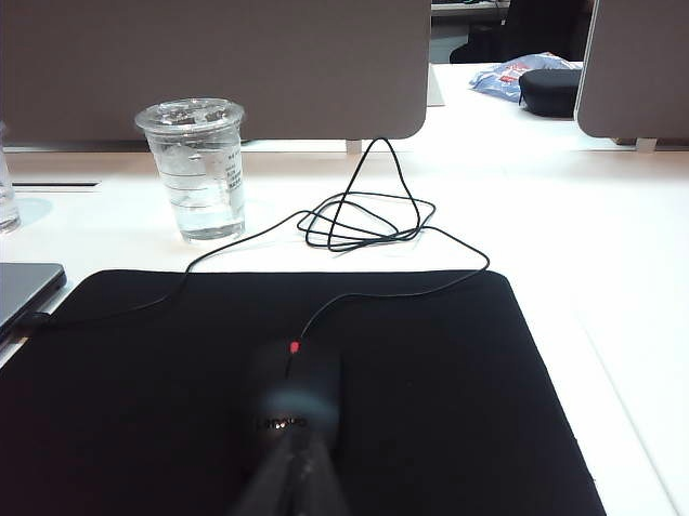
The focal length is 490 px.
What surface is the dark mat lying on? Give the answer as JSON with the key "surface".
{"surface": "white desk"}
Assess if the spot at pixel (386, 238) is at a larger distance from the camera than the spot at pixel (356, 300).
yes
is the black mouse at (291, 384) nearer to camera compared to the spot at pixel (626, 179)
yes
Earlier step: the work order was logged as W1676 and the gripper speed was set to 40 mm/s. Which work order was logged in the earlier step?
The work order logged was W1676.
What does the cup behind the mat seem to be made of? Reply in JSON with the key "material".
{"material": "clear plastic"}
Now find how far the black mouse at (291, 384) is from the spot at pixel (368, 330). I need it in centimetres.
10.0 cm
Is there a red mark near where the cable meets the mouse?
Yes, there is.
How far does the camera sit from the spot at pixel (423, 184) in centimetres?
60.0 cm
